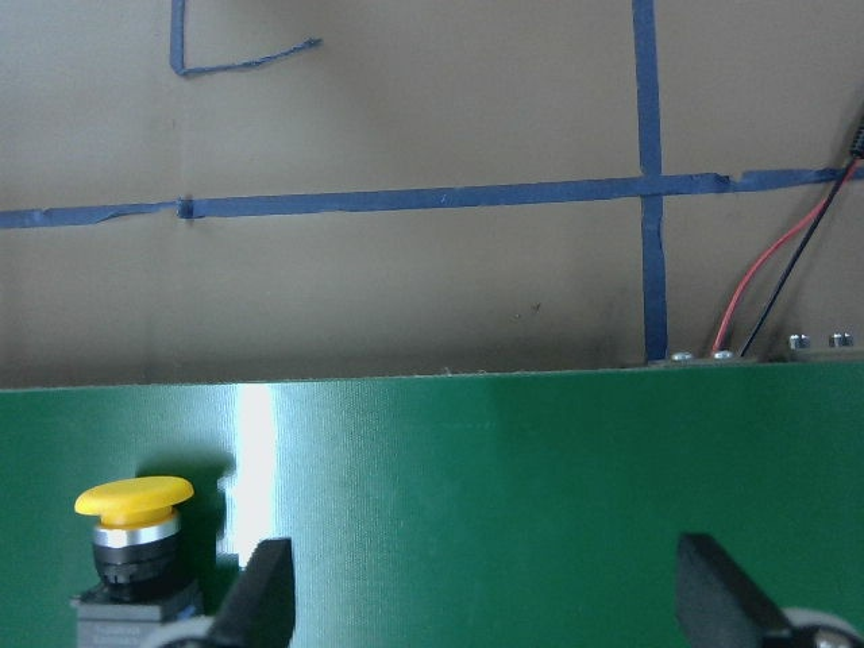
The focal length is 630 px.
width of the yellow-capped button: 0.7 inches
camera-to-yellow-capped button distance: 9.2 inches
